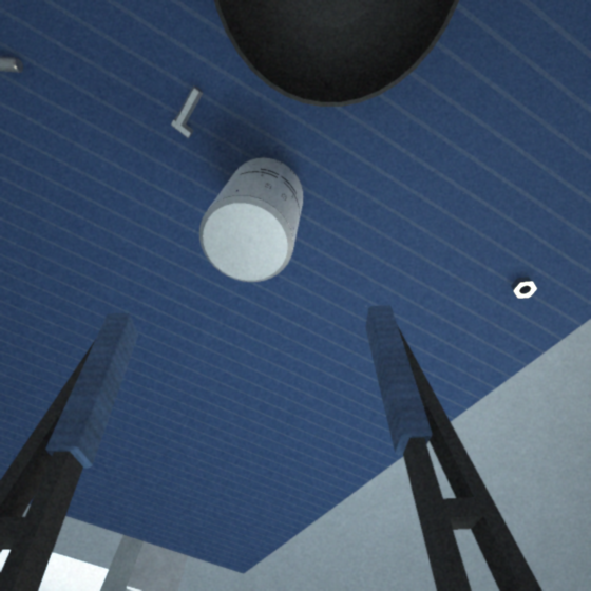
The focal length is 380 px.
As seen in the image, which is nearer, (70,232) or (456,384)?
(70,232)

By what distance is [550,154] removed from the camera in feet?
1.112

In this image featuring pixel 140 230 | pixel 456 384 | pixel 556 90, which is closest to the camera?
pixel 556 90

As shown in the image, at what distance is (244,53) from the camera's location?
10.87 inches

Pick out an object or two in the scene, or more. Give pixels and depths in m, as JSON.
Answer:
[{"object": "can", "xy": [253, 221], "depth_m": 0.282}, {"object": "hex key", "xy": [187, 112], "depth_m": 0.339}, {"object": "nut", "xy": [526, 290], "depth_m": 0.413}]

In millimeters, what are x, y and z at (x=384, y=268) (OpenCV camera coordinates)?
(98, -30, 419)

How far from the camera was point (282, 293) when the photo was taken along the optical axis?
1.479 feet

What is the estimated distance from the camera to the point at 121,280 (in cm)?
46.1

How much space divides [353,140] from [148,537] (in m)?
0.950

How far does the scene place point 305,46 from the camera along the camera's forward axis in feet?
0.993

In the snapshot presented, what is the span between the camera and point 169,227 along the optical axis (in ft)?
1.360

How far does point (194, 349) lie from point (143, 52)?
0.340m

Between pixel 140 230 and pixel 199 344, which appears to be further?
pixel 199 344

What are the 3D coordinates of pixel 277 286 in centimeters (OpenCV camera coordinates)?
(-2.2, -1.0, 44.6)

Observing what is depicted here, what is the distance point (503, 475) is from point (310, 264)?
7.663 feet

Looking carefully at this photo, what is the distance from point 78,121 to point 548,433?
2317mm

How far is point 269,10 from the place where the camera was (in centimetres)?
29.0

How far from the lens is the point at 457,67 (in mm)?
308
